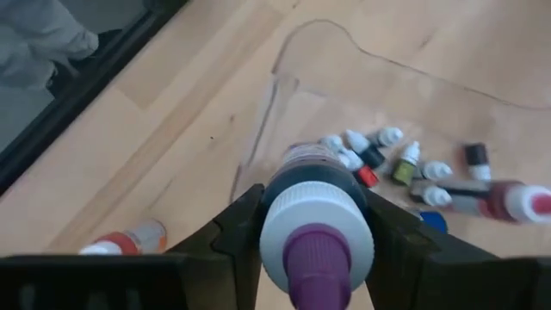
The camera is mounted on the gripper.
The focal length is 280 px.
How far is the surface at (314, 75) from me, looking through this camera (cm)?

Somewhere near 30.6 cm.

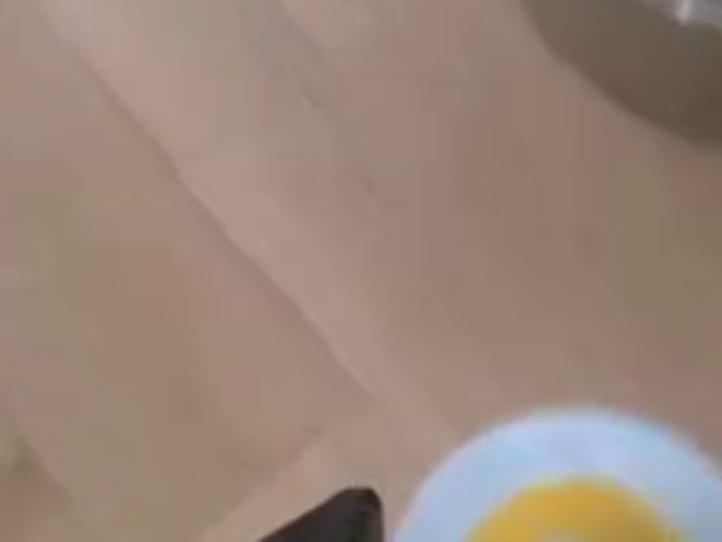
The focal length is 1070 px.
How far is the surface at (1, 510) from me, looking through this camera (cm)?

Somewhere near 18.6 cm.

